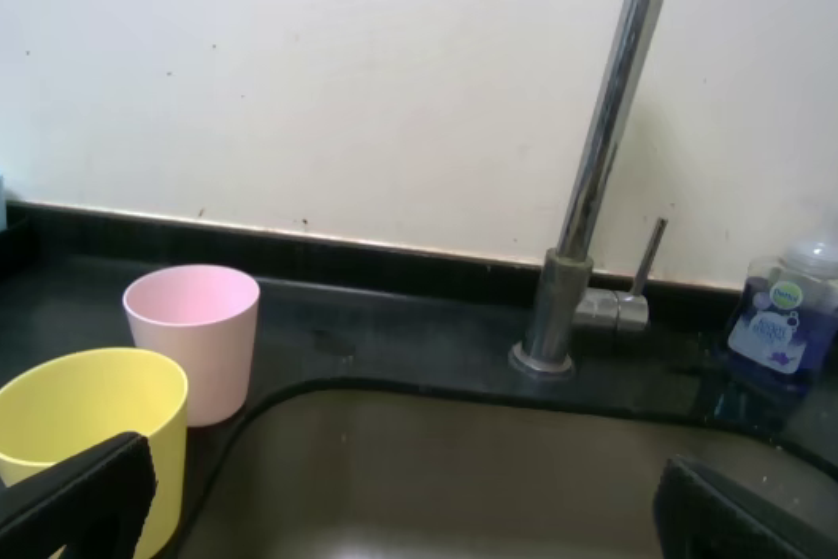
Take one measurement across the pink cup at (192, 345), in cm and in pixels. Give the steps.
Actual size ≈ 10.3 cm
Edge pixels: (192, 266), (192, 424)
Size in pixels = 424 - 266 = 158 px
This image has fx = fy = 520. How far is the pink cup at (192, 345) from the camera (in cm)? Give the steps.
Depth = focal length · actual size / size in pixels = 520 · 10.3 / 158 = 33.9 cm
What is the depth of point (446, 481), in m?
0.428
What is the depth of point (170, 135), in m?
0.473
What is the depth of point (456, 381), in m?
0.402
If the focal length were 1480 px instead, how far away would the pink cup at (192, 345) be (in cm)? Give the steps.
Depth = focal length · actual size / size in pixels = 1480 · 10.3 / 158 = 96.5 cm
